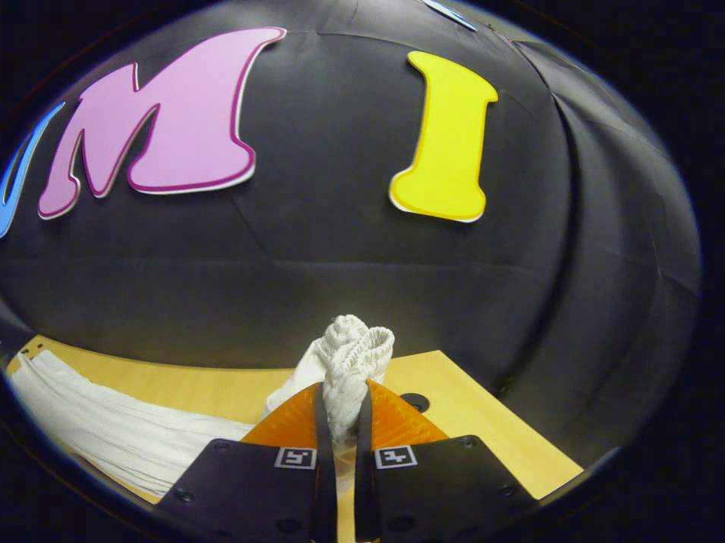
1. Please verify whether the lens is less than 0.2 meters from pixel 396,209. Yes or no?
no
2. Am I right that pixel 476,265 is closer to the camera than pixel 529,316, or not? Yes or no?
yes
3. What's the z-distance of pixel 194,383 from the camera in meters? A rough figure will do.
0.42 meters
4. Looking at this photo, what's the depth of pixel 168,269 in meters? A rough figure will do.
0.32 meters
